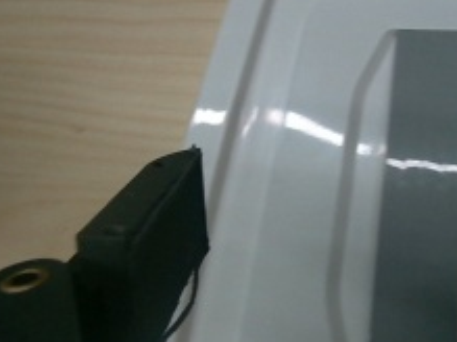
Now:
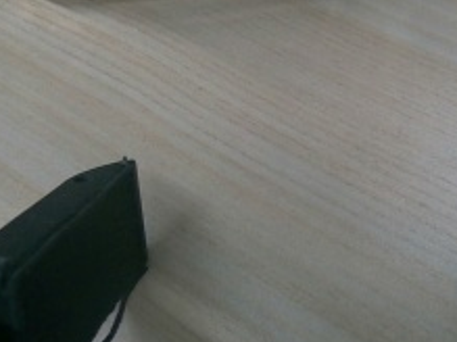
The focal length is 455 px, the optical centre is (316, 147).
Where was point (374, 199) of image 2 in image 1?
out of view
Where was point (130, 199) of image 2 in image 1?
on the gripper
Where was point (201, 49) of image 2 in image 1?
out of view
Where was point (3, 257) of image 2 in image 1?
on the gripper
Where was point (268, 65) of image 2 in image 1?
out of view
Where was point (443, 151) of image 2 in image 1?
out of view
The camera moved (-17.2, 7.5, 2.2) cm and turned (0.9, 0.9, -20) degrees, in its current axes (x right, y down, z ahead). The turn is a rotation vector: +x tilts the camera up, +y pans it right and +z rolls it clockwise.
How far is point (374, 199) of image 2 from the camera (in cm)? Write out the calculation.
Match in image 1: out of view, so can't triangulate
Depth ≈ 10.4 cm
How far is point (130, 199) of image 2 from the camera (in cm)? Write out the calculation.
Match in image 1: it moves with the camera, so can't triangulate
Depth ≈ 7.5 cm
